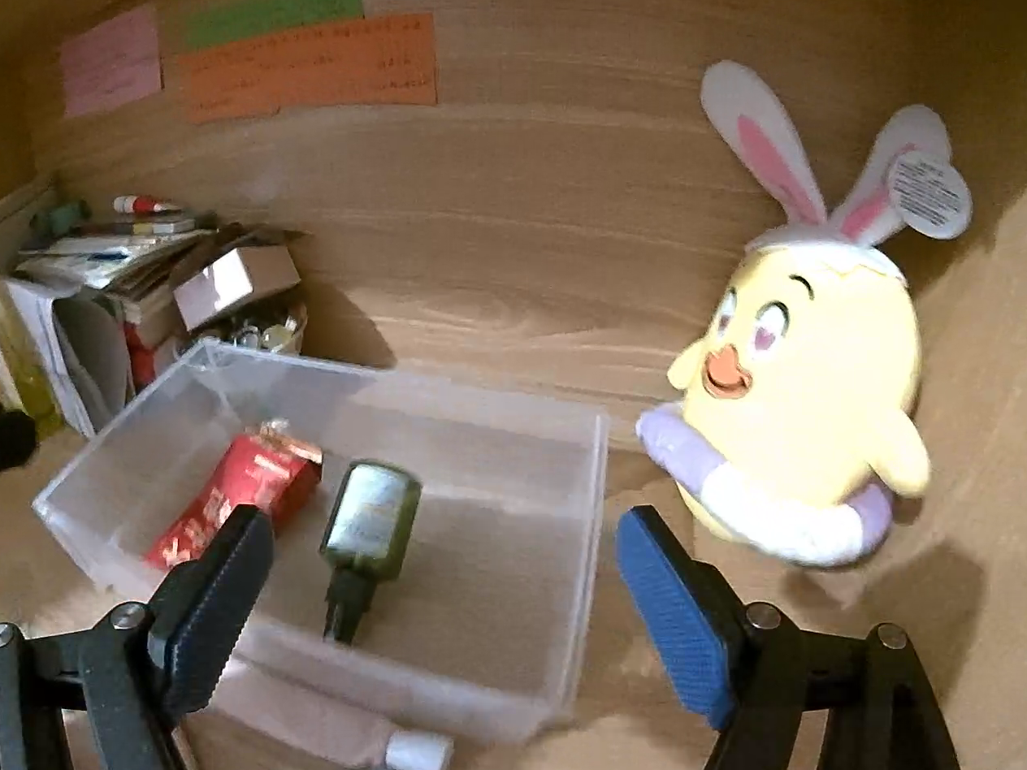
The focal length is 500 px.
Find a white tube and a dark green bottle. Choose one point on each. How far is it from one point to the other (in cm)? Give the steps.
White tube: at (370, 737), depth ≈ 16.9 cm
Dark green bottle: at (366, 534), depth ≈ 22.1 cm
Difference in the image plane ≈ 7.7 cm
Depth difference = 22.1 - 16.9 = 5.2 cm
Distance = √(difference in the image plane² + depth difference²) = √(7.7² + 5.2²) = 9.3 cm
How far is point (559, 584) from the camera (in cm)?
24.6
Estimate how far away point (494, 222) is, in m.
0.329
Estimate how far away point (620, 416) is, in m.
0.359
